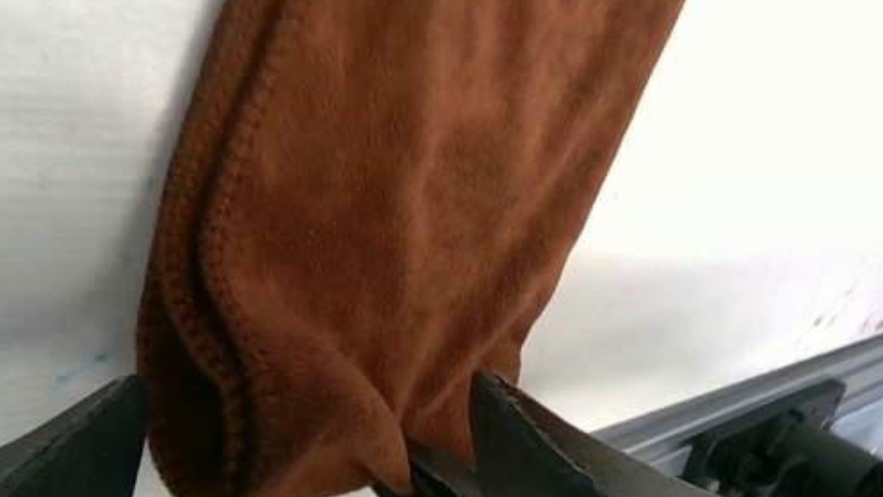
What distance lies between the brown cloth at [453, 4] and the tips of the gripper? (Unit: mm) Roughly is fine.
107
